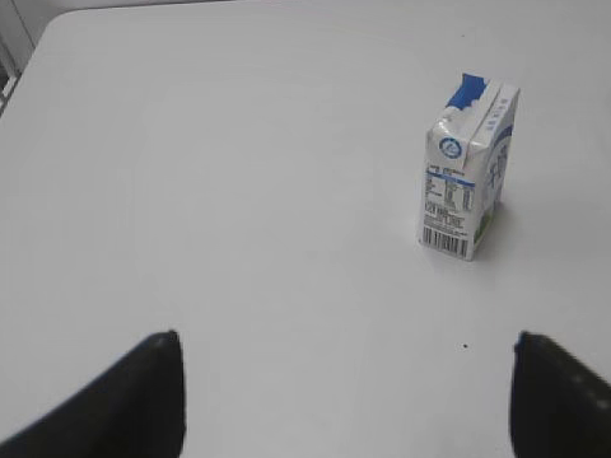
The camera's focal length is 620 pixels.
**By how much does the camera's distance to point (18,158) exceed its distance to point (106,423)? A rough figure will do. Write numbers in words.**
Four hundred fifty-two millimetres.

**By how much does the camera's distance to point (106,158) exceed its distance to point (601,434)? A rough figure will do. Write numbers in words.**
Four hundred fifty-one millimetres.

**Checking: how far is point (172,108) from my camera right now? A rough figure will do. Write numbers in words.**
Five hundred seventy-one millimetres.

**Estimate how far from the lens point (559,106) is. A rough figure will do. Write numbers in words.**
Five hundred thirty-eight millimetres.

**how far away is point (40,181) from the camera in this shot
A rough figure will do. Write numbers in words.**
Five hundred nineteen millimetres.

